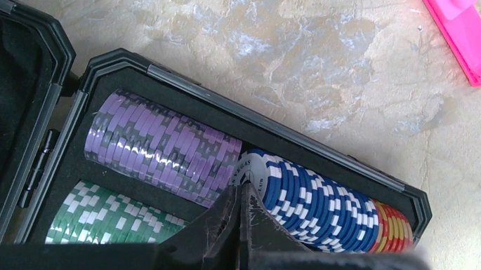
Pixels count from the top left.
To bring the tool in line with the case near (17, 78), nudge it left.
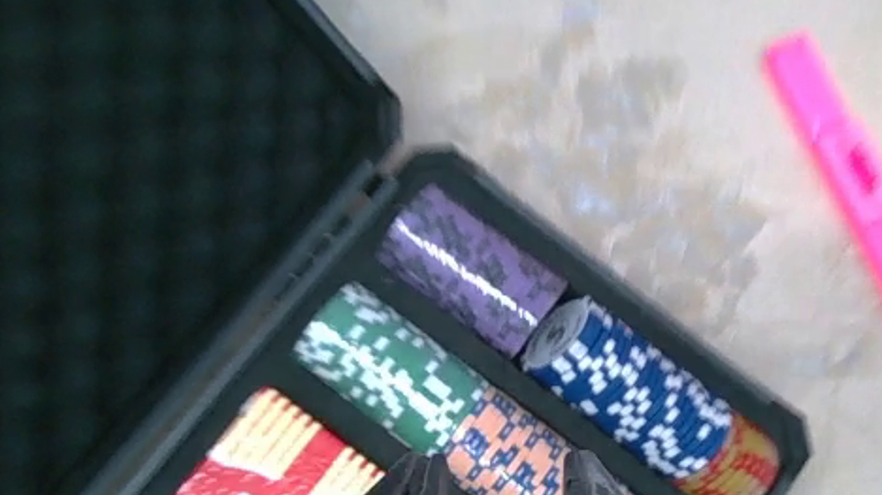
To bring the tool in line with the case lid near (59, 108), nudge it left.
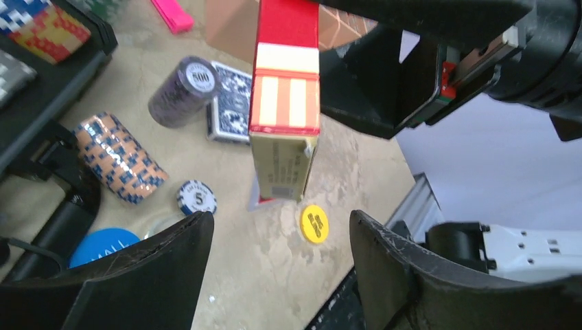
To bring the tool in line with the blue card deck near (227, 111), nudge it left.
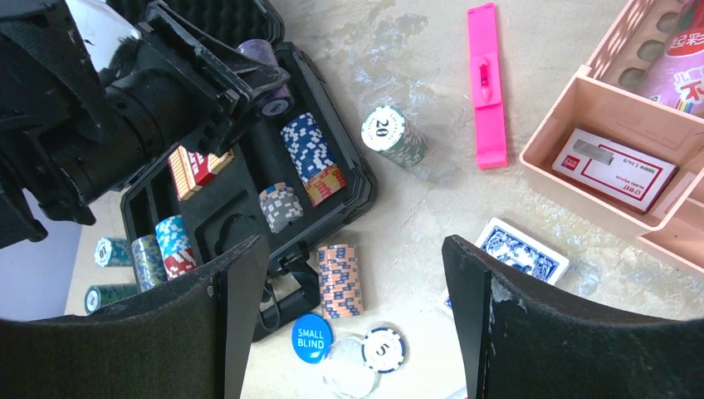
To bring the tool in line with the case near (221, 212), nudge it left.
